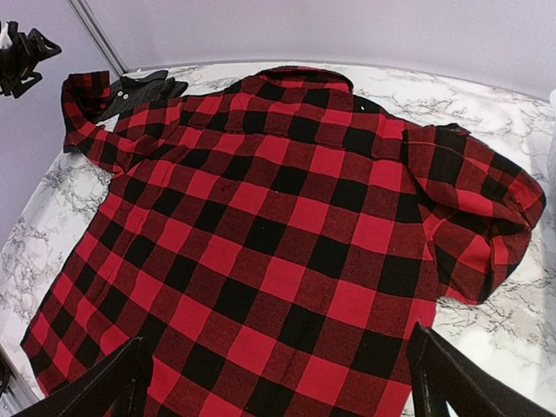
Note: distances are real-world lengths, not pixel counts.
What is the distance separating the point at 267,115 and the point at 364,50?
0.772 ft

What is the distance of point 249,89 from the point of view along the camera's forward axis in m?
0.46

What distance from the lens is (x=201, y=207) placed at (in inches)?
15.07

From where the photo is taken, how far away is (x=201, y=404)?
25.2 centimetres

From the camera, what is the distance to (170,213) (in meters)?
0.39

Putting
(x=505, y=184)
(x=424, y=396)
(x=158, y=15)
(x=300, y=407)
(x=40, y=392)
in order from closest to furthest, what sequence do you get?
(x=424, y=396) → (x=300, y=407) → (x=505, y=184) → (x=40, y=392) → (x=158, y=15)

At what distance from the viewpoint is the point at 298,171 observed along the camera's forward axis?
1.234 ft

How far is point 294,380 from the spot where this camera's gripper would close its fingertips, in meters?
0.19

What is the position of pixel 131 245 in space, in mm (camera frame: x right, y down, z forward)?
(-191, 54, 380)

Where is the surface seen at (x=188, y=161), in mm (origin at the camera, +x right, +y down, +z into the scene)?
(-122, -67, 432)

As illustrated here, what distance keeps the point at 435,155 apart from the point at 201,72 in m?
0.49

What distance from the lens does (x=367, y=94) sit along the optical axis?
428mm

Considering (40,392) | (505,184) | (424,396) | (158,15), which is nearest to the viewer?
(424,396)

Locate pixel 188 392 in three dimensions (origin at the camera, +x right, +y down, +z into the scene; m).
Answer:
(-0.086, 0.193, 0.262)

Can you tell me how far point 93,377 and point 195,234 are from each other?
1.003 feet

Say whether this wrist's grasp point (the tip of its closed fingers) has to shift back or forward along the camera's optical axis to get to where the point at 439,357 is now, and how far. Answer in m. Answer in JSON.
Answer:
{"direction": "back", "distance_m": 0.021}

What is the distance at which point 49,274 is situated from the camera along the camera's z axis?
400mm

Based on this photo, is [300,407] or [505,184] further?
[505,184]

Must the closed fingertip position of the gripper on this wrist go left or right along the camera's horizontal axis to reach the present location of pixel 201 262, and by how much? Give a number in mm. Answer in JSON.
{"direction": "left", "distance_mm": 82}

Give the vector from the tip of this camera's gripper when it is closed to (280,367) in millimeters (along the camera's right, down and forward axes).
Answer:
(8, 102, 164)

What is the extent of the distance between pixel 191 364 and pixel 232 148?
0.951 feet

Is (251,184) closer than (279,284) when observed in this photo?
No

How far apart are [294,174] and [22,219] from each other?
60.6cm

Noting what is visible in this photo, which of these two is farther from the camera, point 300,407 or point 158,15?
point 158,15

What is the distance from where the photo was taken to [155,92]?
1.723 ft

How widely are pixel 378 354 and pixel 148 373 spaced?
0.22 metres

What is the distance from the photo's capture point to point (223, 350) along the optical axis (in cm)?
27.9
